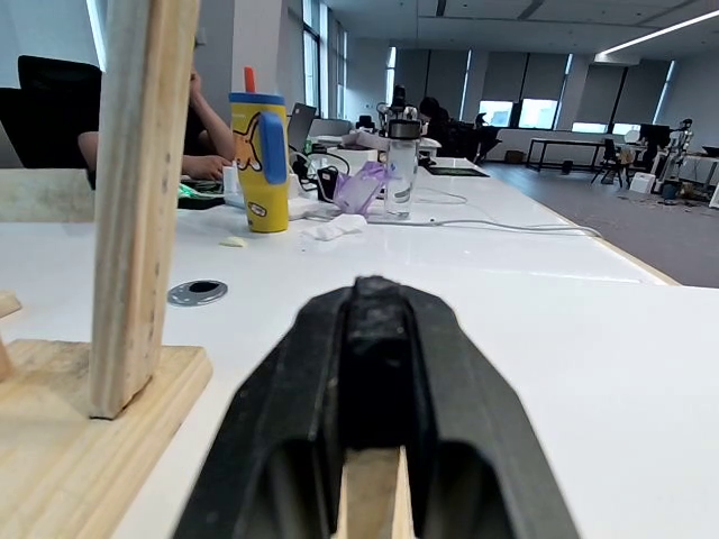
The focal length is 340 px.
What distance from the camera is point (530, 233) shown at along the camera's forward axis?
0.615 meters

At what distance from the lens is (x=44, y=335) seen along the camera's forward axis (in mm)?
265

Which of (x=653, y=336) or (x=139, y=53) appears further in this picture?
(x=653, y=336)

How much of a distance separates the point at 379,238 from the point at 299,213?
196 millimetres

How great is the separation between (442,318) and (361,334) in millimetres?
19

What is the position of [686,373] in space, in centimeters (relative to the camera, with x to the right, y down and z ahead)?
(24.8, 6.7, 26.0)

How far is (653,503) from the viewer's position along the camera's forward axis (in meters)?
0.164

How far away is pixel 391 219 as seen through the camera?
0.658 metres

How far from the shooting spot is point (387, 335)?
67 millimetres

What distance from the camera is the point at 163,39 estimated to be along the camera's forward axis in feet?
0.447

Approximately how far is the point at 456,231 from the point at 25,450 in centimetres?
57.9

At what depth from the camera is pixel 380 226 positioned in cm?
61.5

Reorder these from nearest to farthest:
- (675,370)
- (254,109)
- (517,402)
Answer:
(517,402), (675,370), (254,109)

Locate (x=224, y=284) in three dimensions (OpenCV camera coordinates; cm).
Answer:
(-14.7, -0.2, 35.9)

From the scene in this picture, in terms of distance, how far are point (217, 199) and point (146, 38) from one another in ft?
2.176

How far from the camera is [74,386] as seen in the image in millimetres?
190

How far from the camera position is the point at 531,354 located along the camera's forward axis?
275 millimetres

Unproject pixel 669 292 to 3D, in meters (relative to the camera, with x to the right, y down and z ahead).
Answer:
(0.357, 0.007, 0.398)

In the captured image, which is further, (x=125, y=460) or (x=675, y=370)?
(x=675, y=370)

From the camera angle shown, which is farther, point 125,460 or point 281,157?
point 281,157

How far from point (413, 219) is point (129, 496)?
0.596 m

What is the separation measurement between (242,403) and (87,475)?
0.464ft

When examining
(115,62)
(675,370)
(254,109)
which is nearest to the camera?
(115,62)
